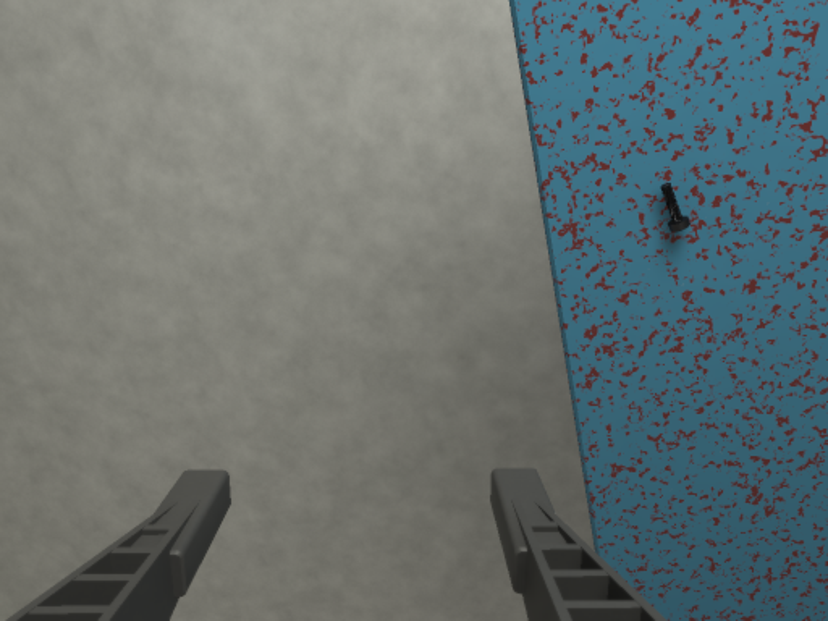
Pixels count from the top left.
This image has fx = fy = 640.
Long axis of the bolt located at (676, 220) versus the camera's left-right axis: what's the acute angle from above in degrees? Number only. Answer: 64
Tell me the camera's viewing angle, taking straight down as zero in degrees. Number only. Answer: 23
